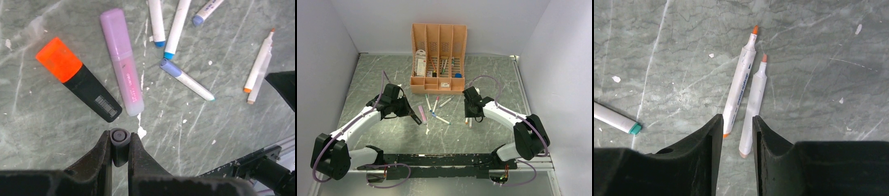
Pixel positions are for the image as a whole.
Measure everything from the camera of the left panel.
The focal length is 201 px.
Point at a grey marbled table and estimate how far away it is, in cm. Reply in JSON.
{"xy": [5, 124], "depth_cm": 18.7}
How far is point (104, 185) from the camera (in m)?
0.072
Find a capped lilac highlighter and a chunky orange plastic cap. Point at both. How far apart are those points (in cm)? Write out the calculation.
Capped lilac highlighter: pixel (123, 65), depth ≈ 20.6 cm
Chunky orange plastic cap: pixel (58, 59), depth ≈ 17.4 cm
Gap in the image plane ≈ 5.5 cm
Depth gap = 20.6 - 17.4 = 3.2 cm
Total distance = √(gap in the image plane² + depth gap²) = √(5.5² + 3.2²) = 6.4 cm
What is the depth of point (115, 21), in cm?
18.4
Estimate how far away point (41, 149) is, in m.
0.213
